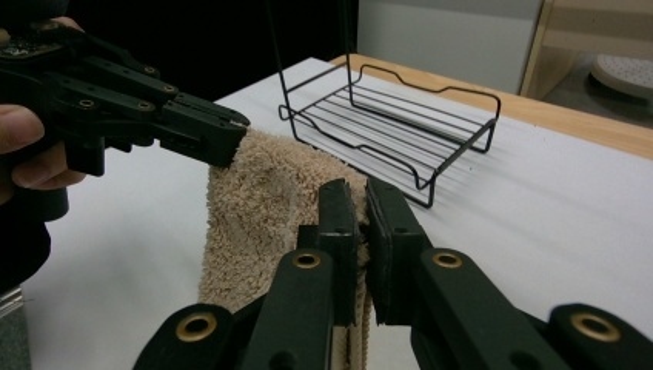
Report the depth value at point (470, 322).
5.2 centimetres from the camera.
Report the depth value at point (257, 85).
57.3 centimetres from the camera.
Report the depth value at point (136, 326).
25.5 centimetres from the camera.
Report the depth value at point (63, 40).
16.2 centimetres from the camera.
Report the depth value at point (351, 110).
46.7 centimetres from the camera.
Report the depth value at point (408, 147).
38.6 centimetres from the camera.
